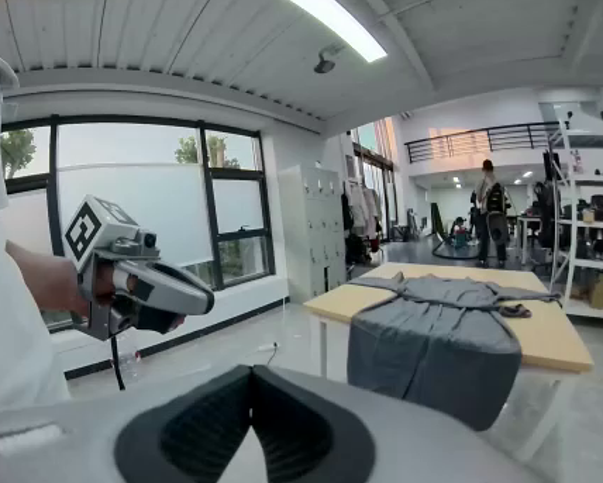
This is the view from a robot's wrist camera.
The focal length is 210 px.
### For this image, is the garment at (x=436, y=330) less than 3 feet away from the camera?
Yes

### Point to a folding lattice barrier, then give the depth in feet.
I don't see the folding lattice barrier anywhere in the frame.

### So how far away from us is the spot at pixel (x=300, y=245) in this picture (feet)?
The camera is 9.2 feet from the spot at pixel (x=300, y=245).

